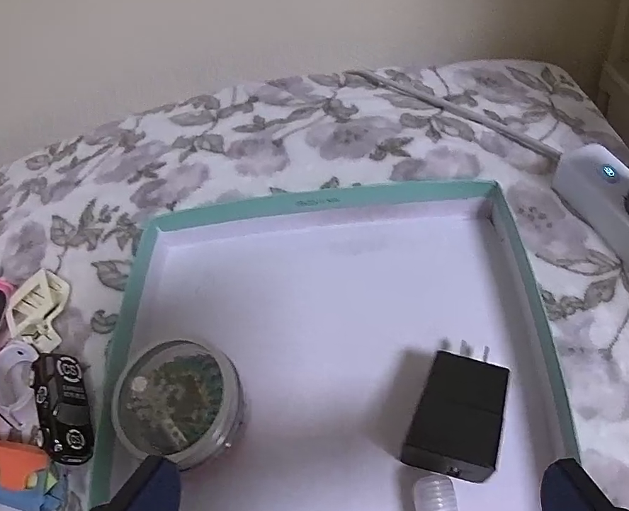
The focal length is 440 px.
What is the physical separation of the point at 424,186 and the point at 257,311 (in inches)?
5.02

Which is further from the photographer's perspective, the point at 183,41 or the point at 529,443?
the point at 183,41

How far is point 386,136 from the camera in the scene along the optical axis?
0.345m

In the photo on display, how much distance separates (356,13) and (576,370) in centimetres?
39.4

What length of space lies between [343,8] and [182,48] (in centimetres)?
17.3

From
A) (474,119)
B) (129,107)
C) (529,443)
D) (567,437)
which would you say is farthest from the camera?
(129,107)

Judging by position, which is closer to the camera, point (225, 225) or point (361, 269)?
point (361, 269)

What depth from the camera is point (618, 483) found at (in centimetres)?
15.7

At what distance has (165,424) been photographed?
0.625ft

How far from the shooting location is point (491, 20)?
0.407 meters

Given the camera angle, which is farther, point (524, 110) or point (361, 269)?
point (524, 110)

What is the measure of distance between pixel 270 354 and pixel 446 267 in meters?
0.116

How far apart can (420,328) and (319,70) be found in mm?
334

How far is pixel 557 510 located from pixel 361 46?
0.462 meters

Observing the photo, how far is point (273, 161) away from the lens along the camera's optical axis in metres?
0.348

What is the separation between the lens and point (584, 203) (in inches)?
10.38

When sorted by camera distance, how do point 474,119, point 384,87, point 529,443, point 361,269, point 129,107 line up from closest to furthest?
point 529,443
point 361,269
point 474,119
point 384,87
point 129,107

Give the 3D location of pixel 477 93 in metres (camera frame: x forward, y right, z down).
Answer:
(0.384, 0.151, -0.163)

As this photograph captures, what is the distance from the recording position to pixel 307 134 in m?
0.362

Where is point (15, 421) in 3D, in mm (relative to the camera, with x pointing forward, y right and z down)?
(221, -200, 96)

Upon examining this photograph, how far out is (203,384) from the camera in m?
0.198

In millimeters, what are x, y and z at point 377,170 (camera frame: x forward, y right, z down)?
(323, 46, -65)

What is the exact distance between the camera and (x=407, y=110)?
14.66 inches
